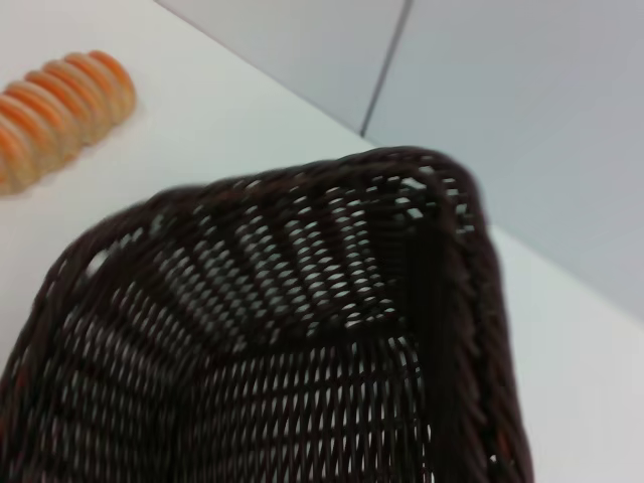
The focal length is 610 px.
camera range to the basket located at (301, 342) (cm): 41.4
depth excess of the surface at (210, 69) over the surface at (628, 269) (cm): 8.3
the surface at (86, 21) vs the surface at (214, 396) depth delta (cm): 14.4
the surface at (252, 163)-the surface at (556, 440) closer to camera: surface at (556, 440)
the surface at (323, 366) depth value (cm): 40.4
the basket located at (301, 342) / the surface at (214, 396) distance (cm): 6.6
